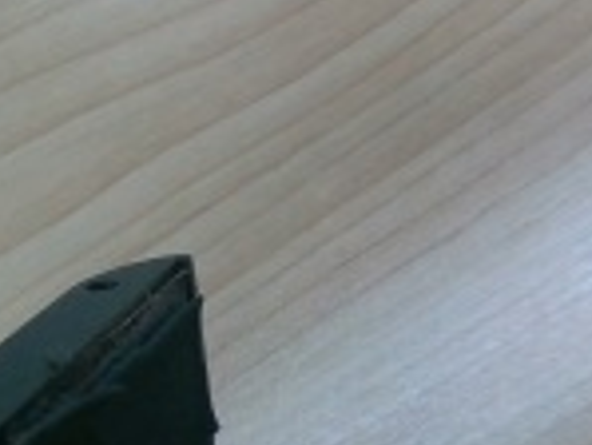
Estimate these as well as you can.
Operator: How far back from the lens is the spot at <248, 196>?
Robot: ~158 mm.
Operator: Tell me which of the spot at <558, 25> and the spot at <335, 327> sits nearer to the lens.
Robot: The spot at <335, 327>.
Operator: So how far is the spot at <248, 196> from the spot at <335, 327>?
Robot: ~30 mm.
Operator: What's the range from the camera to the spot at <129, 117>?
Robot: ~171 mm.
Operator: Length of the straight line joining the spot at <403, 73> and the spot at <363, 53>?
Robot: ~9 mm.
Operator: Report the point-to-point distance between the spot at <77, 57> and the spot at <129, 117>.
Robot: ~18 mm.
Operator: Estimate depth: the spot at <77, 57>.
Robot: ~180 mm.
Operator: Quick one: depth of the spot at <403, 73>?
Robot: ~166 mm.
